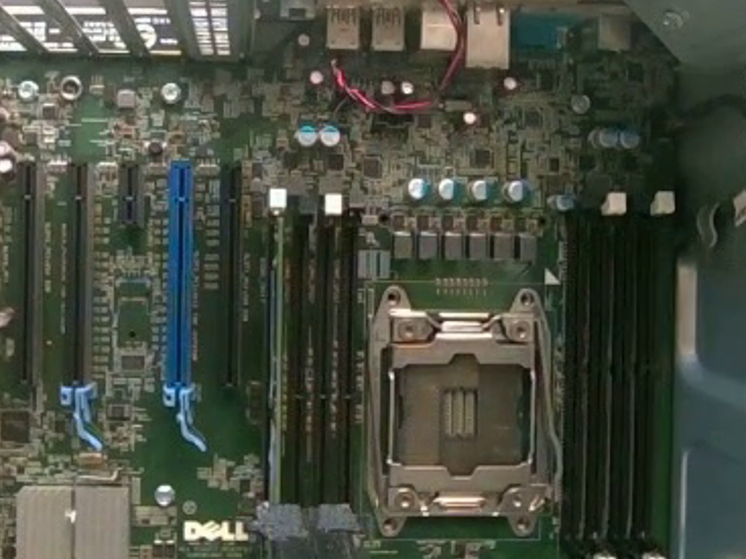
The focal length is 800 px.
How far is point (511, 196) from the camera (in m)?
0.331
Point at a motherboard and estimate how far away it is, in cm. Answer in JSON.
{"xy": [212, 293], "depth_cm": 33.3}
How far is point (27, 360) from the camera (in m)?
0.324
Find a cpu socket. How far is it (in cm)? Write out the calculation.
Location: (460, 446)
Edge pixels: (459, 312), (459, 515)
Span in pixels = 515 − 312 = 203 px
Actual span ≈ 8.5 cm
Distance = focal length × actual span / span in pixels = 800 × 8.5 / 203 = 33.5 cm
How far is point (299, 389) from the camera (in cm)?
33.2
